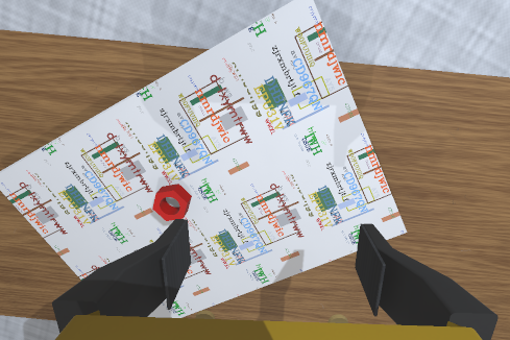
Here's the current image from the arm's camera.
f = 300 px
Operator: the book less than 20 centimetres from the end effector fingertips
Robot: Yes.
Operator: What lateral and vertical jog brings the TCP onto the line toward point x=363, y=81? Give it in centimetres. Roughly is fine.
Robot: To line the gripper up with point x=363, y=81, it should move 5 centimetres to the right and 7 centimetres up.
Operator: If the end effector should aim straight at point x=196, y=25, what in-plane move is needed? Give it in centimetres. Roughly is fine.
Robot: Pointing the fingers straight at point x=196, y=25 calls for a shift of 4 centimetres to the left and 10 centimetres up.
